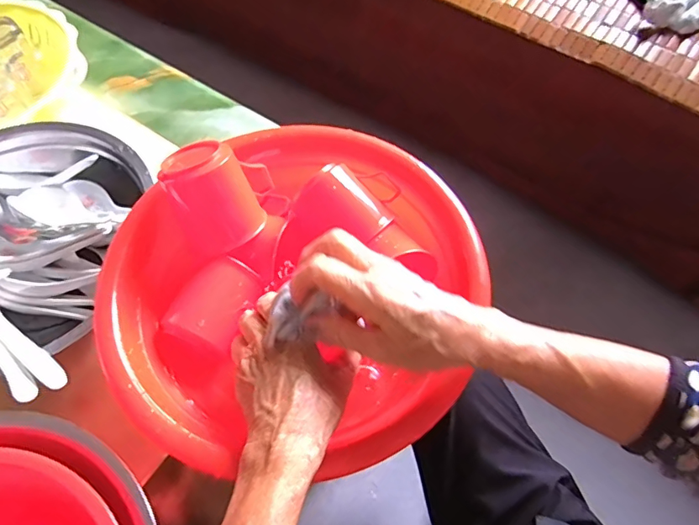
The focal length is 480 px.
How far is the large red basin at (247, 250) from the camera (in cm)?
40.8
